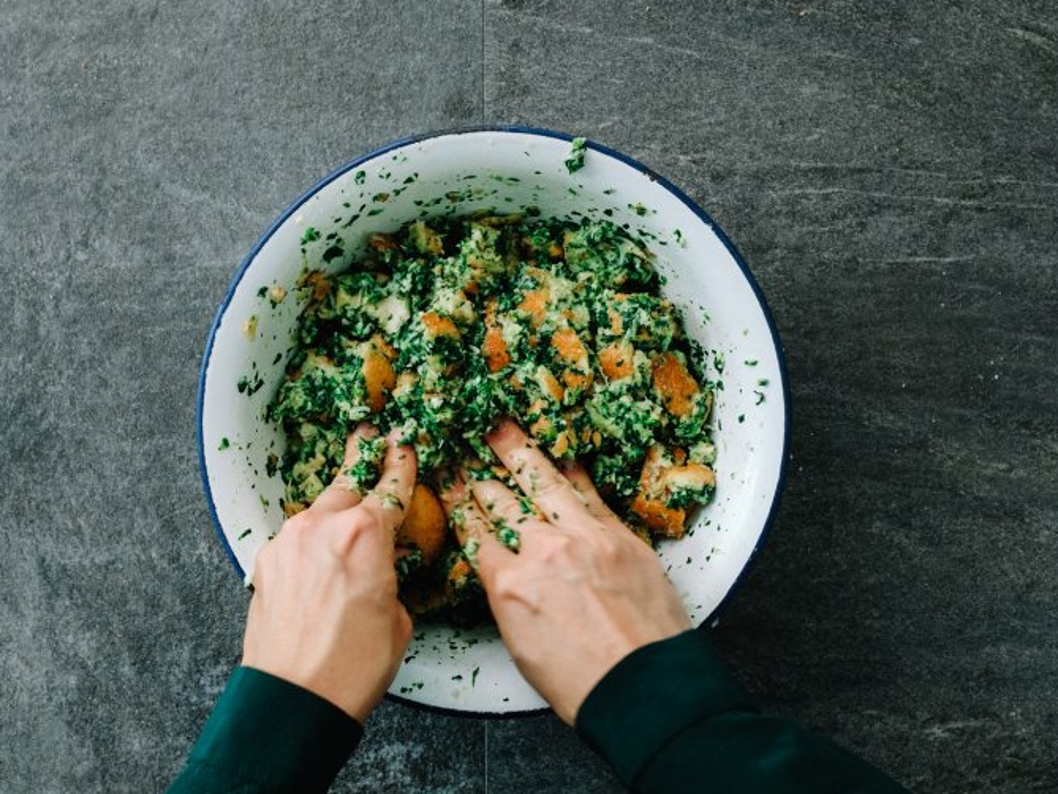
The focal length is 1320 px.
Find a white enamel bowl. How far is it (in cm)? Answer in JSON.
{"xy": [502, 190], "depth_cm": 83.3}
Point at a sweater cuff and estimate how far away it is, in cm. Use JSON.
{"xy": [275, 733], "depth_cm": 69.2}
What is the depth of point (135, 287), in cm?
100.0
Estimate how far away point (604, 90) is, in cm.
99.4
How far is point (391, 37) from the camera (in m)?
1.003
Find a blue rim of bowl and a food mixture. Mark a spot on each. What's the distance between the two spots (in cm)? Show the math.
Blue rim of bowl: pixel (566, 139), depth ≈ 78.3 cm
Food mixture: pixel (489, 366), depth ≈ 82.6 cm
Difference in the image plane ≈ 14.0 cm
Depth difference = 82.6 - 78.3 = 4.3 cm
Straight-line distance = sqrt(difference in the image plane^2 + depth difference^2) = sqrt(14.0^2 + 4.3^2) = 14.6 cm
